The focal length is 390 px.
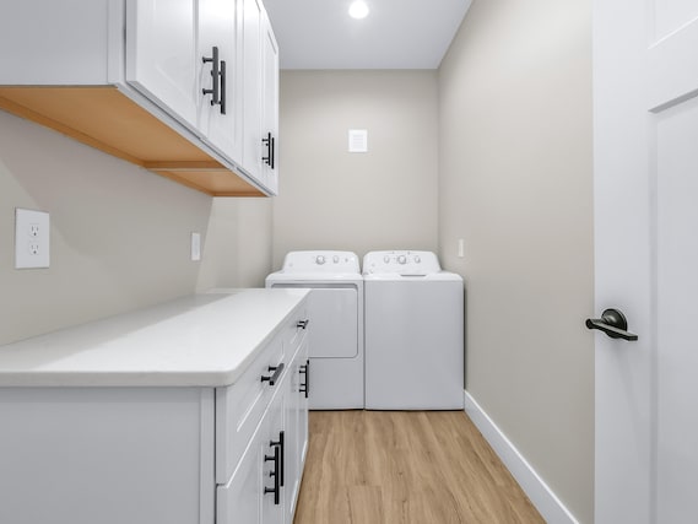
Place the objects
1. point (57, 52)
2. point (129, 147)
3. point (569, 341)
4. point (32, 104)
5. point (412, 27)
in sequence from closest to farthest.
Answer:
point (57, 52), point (32, 104), point (129, 147), point (569, 341), point (412, 27)

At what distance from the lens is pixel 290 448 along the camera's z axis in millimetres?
1285

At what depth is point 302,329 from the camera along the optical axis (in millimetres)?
1540

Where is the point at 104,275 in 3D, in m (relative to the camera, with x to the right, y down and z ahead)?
(-0.68, 0.04, 1.11)

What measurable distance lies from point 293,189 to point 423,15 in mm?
1486

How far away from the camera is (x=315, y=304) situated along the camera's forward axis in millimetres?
2485

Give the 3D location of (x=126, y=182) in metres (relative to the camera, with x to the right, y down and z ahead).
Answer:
(-0.68, -0.25, 1.22)

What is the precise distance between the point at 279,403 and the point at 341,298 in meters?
1.42

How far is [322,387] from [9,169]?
2029 millimetres

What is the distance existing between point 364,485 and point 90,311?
1.28m

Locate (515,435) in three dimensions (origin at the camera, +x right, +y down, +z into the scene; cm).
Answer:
(74, 77, 175)

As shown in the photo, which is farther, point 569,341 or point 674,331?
point 569,341

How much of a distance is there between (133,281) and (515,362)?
156 cm

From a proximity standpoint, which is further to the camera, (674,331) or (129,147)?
(129,147)

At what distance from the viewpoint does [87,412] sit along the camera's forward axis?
0.63m

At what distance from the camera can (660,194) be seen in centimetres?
72

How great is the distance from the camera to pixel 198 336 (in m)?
0.87

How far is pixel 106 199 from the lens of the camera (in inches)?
44.1

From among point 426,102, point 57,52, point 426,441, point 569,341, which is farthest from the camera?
point 426,102

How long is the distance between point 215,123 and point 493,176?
1439 mm

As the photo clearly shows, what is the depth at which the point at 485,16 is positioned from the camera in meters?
2.10

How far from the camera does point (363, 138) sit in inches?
123

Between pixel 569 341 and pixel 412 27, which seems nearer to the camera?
pixel 569 341
